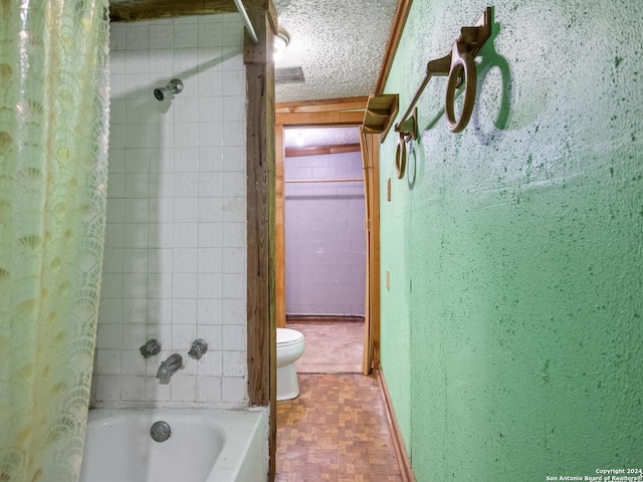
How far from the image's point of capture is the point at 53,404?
2.05ft

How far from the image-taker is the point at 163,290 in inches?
53.2

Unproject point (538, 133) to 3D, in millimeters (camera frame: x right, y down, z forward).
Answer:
(353, -176, 562)

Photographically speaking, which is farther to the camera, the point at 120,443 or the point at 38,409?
the point at 120,443

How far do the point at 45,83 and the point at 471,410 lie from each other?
1.11m

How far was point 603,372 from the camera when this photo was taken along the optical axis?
426 mm

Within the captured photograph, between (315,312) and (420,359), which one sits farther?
(315,312)

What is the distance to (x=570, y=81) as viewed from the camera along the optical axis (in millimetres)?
486

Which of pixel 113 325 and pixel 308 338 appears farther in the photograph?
pixel 308 338

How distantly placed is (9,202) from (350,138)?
12.6 feet

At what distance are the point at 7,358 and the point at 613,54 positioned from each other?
95 centimetres

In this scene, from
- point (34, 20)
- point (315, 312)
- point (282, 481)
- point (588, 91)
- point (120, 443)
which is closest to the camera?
point (588, 91)

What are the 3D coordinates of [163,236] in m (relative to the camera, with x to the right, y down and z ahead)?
(-0.62, -0.02, 1.35)

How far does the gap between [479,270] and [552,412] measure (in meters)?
0.33

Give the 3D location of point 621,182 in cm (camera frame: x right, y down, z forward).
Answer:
(34, -7, 39)

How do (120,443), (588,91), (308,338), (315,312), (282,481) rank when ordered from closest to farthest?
(588,91) → (120,443) → (282,481) → (308,338) → (315,312)

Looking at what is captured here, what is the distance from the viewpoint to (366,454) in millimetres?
1741

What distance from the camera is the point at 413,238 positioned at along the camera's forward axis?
4.86 ft

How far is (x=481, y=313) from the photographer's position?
0.79m

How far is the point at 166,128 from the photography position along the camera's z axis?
4.45 ft

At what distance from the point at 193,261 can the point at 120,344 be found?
44cm

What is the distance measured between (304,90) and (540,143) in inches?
94.3

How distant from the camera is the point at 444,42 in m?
1.02
